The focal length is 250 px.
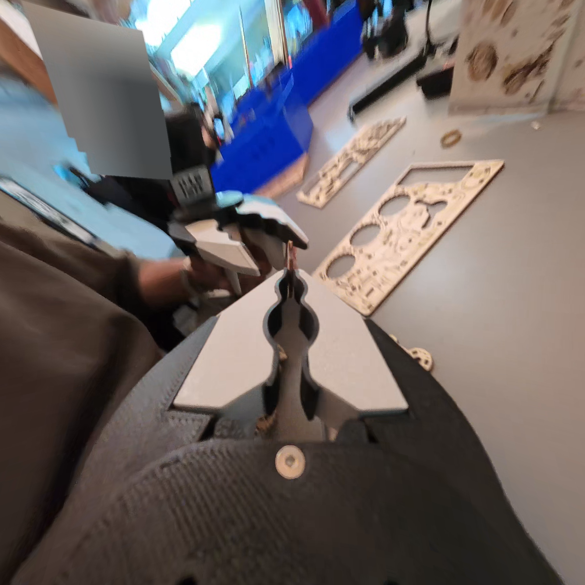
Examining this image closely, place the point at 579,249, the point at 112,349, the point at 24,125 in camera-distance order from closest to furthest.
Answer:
the point at 579,249, the point at 112,349, the point at 24,125

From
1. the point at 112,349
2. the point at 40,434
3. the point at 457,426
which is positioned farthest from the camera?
the point at 112,349

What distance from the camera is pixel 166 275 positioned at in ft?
1.151

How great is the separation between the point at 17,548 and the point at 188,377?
225 millimetres

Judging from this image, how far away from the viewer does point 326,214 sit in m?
0.328

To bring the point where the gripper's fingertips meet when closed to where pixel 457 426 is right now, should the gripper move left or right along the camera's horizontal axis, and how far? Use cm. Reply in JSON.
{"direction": "right", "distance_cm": 4.0}

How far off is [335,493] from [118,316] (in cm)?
33.8

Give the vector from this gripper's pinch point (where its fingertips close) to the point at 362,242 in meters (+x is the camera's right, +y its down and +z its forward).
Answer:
(0.071, -0.036, 0.096)

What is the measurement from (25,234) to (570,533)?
497 mm

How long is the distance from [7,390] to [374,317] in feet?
0.971

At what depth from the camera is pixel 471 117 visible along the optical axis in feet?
0.832

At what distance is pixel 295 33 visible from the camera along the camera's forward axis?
153.15 inches

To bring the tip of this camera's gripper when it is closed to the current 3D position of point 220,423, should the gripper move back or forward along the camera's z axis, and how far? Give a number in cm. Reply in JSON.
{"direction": "back", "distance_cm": 9.3}

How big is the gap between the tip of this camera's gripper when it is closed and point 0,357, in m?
0.255

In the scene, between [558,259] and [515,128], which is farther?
[515,128]

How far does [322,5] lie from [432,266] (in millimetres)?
1150

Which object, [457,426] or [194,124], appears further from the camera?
[194,124]

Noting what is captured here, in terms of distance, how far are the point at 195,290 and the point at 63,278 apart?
143 millimetres

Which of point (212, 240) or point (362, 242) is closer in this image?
point (212, 240)

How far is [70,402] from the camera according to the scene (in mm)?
220

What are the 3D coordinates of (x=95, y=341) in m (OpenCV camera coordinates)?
(-0.213, 0.053, 0.266)

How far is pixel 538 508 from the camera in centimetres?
9.5

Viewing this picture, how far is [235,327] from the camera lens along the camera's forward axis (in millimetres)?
90

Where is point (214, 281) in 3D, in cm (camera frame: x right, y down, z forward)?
(-8.6, -1.3, 27.0)

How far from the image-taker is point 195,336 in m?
0.086

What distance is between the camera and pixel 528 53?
0.620ft

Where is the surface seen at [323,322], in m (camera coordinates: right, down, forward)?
(0.012, 0.011, 0.093)
